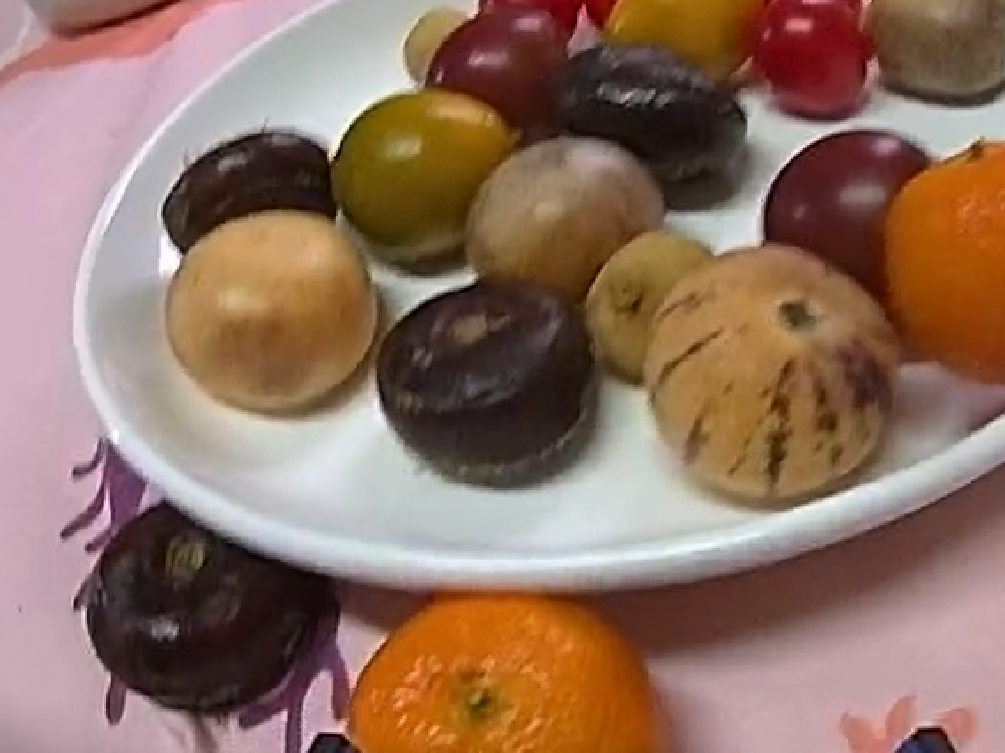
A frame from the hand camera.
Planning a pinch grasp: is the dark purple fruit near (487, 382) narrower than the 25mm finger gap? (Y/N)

N

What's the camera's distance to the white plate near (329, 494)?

about 204mm

